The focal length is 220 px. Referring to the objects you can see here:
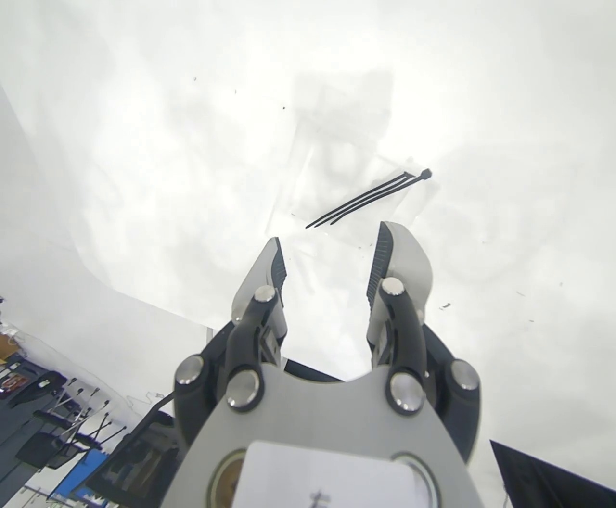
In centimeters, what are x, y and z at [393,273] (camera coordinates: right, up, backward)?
(2.4, -1.3, -7.7)

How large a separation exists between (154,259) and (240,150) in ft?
0.676

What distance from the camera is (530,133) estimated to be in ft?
0.456

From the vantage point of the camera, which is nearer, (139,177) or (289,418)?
(289,418)

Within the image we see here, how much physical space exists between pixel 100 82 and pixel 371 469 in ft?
1.008

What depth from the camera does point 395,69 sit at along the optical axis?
0.137 metres

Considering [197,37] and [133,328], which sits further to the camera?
[133,328]

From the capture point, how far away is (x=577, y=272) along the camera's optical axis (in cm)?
17.6

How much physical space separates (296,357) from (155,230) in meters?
0.257

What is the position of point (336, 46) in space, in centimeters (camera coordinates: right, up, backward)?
(0.6, 12.3, -13.8)

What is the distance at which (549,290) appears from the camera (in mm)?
188

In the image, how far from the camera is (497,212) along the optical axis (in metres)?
0.166

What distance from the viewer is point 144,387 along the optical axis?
267.2 centimetres

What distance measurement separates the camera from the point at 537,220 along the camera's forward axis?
0.535ft

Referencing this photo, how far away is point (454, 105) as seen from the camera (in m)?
0.140

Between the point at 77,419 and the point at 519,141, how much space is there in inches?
241.52

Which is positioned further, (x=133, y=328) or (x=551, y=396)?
(x=133, y=328)

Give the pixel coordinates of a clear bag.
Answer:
(337, 144)
